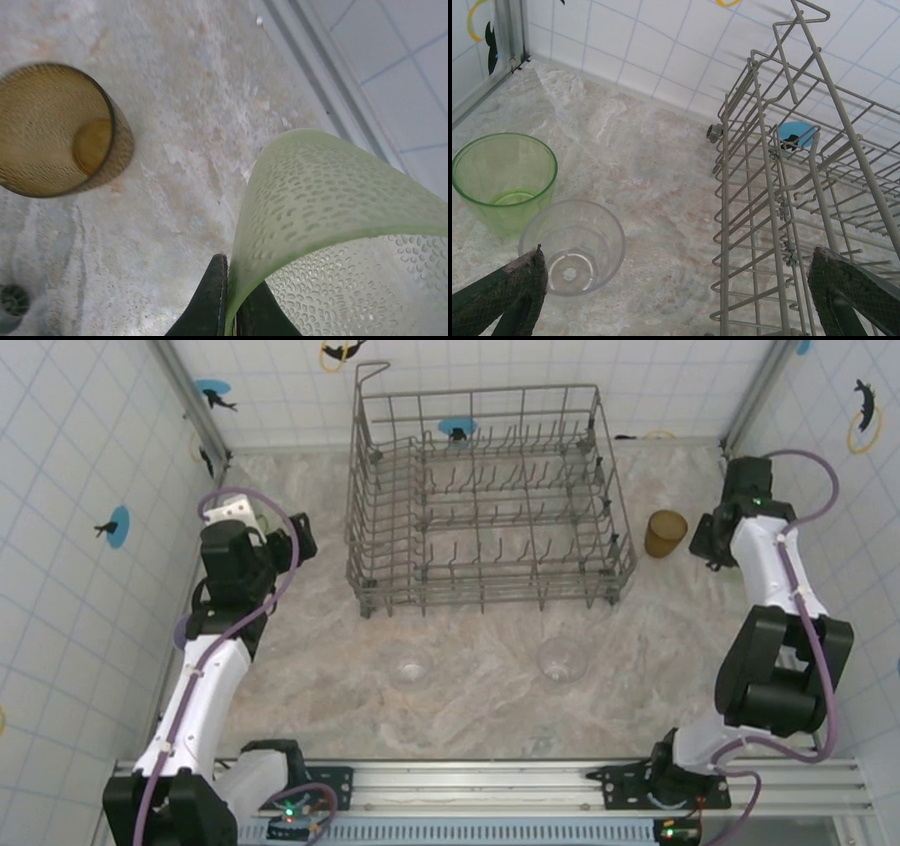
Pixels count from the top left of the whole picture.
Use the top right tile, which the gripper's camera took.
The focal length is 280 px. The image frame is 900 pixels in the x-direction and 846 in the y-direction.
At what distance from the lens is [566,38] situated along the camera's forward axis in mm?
487

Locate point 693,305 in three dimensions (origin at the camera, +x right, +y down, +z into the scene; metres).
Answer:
(0.022, 0.158, 0.317)

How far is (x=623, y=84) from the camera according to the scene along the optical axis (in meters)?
0.540

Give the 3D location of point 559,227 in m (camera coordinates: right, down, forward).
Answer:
(-0.113, 0.056, 0.267)

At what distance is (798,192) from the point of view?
0.475 m

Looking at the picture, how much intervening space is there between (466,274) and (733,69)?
0.471 metres

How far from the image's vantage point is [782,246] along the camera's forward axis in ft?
1.301

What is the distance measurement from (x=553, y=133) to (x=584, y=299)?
0.236 m

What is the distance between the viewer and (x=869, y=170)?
16.1cm

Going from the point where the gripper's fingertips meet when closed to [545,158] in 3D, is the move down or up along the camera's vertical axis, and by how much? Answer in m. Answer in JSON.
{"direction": "up", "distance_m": 0.044}

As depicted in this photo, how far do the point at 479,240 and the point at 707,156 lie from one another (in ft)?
1.116

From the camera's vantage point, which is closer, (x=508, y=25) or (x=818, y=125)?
(x=508, y=25)

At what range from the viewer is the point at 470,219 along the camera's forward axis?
0.293 metres

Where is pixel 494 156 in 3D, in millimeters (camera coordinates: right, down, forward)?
(-180, -13, 271)

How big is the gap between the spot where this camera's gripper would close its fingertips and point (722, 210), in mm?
232

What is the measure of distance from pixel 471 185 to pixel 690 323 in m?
0.265

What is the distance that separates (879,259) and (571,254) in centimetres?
49.6

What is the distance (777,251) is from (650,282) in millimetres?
168

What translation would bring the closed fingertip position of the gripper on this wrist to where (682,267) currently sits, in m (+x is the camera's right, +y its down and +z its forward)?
(0.008, 0.088, 0.245)

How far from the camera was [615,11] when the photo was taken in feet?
1.453

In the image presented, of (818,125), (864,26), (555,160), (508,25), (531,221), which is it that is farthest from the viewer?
(818,125)

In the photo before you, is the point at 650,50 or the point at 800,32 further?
the point at 650,50

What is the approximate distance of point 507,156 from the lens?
0.925 ft

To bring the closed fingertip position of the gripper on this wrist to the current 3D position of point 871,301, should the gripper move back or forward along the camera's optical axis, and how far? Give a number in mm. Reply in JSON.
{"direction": "back", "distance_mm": 29}

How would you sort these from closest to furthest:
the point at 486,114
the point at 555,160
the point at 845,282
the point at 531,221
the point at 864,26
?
the point at 845,282
the point at 531,221
the point at 555,160
the point at 486,114
the point at 864,26

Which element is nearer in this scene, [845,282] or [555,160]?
[845,282]

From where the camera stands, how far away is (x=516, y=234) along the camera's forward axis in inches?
11.01
